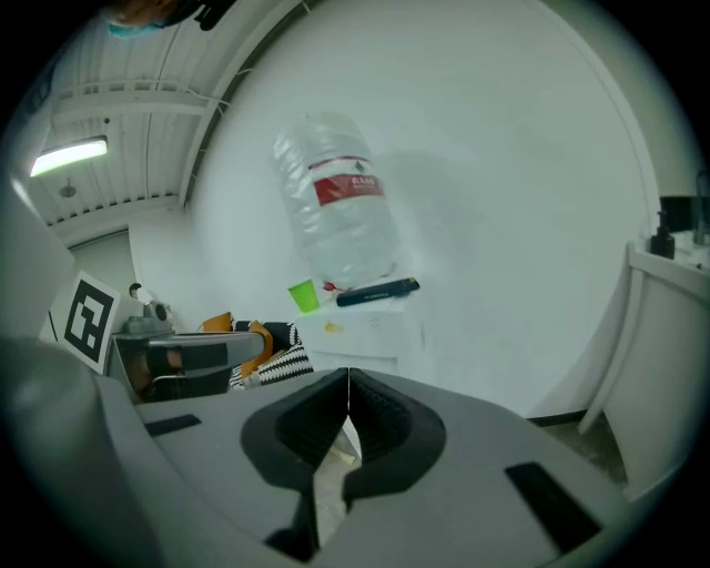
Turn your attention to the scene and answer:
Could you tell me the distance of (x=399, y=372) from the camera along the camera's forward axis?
30.1 centimetres

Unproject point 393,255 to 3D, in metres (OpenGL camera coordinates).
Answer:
(0.095, 0.072, -0.392)

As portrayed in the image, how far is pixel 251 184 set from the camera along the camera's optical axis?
873 millimetres

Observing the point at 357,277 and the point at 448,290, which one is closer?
the point at 357,277

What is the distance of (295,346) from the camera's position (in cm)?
88.6

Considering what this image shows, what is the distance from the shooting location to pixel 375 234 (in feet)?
1.139

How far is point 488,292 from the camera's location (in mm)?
429

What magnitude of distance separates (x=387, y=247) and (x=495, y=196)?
13.83 inches

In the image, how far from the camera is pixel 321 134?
29.9 cm

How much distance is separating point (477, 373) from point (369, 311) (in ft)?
1.847

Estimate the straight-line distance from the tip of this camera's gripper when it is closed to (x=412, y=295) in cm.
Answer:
24.4

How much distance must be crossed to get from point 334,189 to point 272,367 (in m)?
0.781

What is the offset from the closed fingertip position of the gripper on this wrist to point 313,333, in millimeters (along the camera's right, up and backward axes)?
(-91, -62, -284)

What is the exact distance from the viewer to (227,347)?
0.126 m

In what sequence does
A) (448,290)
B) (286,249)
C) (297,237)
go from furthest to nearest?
1. (286,249)
2. (448,290)
3. (297,237)

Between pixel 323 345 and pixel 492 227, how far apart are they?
1.813 ft

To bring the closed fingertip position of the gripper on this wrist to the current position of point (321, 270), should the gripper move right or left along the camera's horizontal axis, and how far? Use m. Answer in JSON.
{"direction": "left", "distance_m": 0.068}

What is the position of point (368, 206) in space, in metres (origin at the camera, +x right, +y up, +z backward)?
(0.032, 0.166, -0.332)

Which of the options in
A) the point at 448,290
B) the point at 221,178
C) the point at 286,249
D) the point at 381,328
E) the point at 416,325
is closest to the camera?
the point at 381,328

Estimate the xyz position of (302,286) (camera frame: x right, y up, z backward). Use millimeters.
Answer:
(-119, -2, -378)

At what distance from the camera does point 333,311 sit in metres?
0.345

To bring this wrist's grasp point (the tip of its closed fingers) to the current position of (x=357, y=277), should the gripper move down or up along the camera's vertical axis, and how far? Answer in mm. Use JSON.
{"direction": "up", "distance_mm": 70}

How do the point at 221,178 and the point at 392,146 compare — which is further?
the point at 221,178

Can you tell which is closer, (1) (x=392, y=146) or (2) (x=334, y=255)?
(2) (x=334, y=255)

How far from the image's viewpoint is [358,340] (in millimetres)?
324

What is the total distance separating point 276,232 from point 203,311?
2.244 m

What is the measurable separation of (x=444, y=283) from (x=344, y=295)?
0.345 metres
